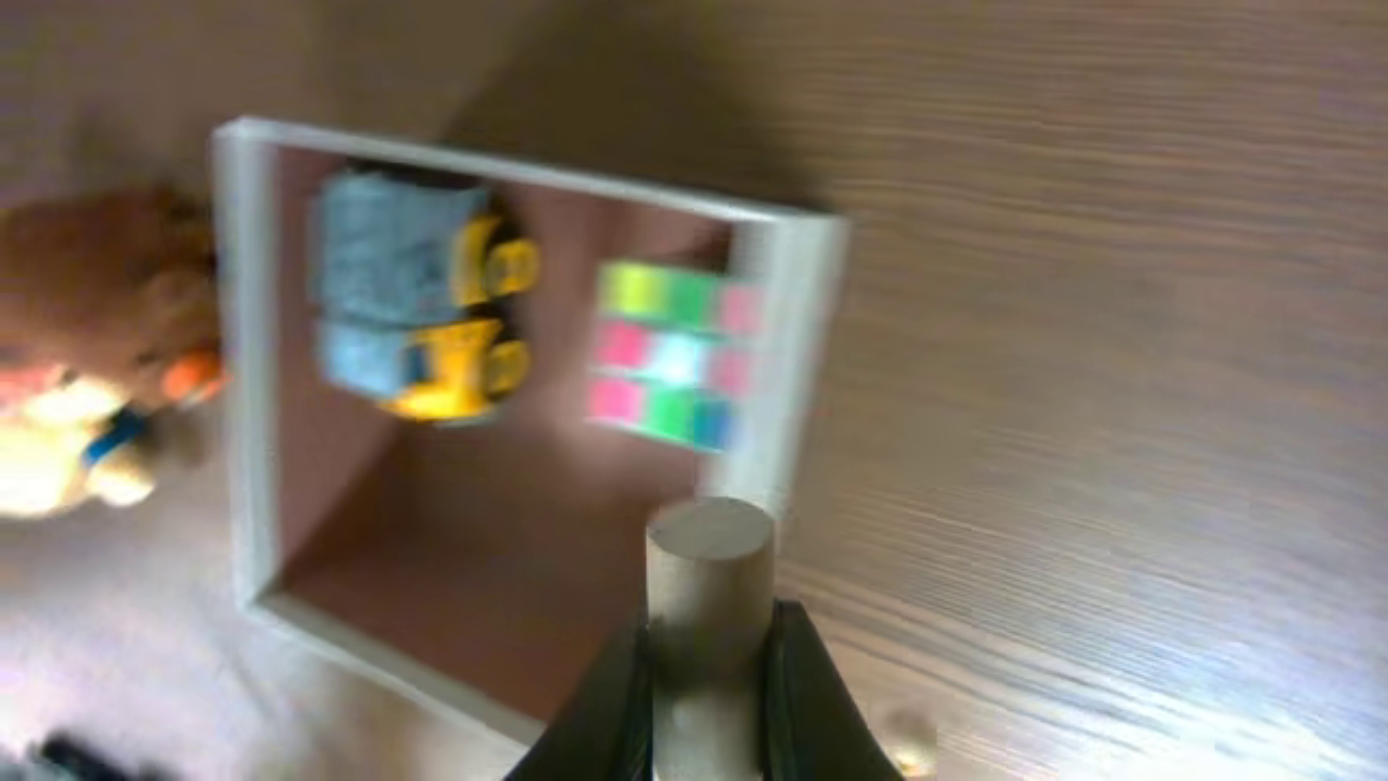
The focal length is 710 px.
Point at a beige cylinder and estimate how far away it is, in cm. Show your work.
Pixel: (710, 534)
Endpoints: (649, 638), (764, 638)
Apparent span = 764 − 649 = 115 px
Actual span ≈ 1.3 cm
Distance from the camera = focal length × actual span / apparent span = 710 × 1.3 / 115 = 8.0 cm
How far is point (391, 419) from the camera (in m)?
0.34
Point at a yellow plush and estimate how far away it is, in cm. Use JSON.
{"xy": [74, 458], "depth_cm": 40.8}
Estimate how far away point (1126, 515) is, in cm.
23.6
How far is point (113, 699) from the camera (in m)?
0.53
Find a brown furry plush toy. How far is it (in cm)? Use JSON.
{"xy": [109, 259], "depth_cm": 33.5}
